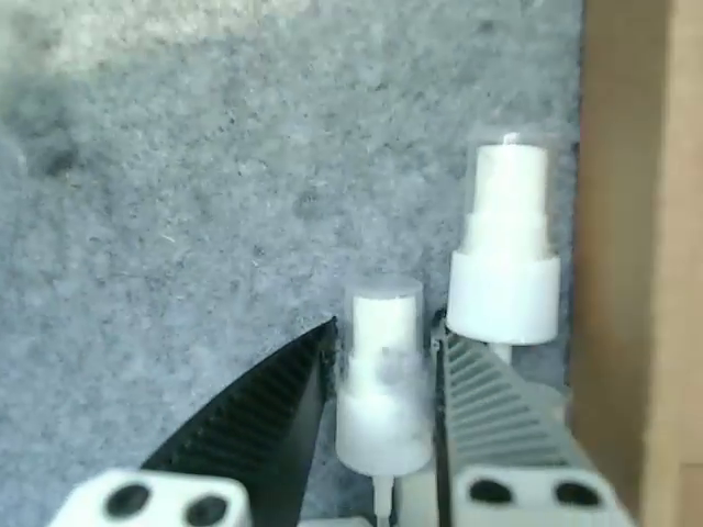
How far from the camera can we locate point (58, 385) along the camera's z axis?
0.132m

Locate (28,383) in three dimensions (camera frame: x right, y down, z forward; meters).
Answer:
(-0.087, 0.033, 0.133)

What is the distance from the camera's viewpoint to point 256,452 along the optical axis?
0.090 m

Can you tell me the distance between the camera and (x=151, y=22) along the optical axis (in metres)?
0.104

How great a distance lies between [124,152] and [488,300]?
0.291 feet

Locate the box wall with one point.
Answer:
(638, 264)

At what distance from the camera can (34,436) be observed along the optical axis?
13.8 cm

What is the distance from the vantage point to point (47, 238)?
121 millimetres

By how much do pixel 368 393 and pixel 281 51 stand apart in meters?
0.079

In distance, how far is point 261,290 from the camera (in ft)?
0.387

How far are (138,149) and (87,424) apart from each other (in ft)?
0.251

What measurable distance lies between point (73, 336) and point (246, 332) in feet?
0.151

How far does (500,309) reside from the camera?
0.111 metres

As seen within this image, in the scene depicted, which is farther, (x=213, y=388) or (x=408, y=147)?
(x=213, y=388)

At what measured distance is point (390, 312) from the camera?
4.55 inches

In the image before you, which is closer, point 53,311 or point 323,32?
point 323,32

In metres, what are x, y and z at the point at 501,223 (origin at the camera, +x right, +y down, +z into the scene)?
(0.033, -0.008, 0.108)
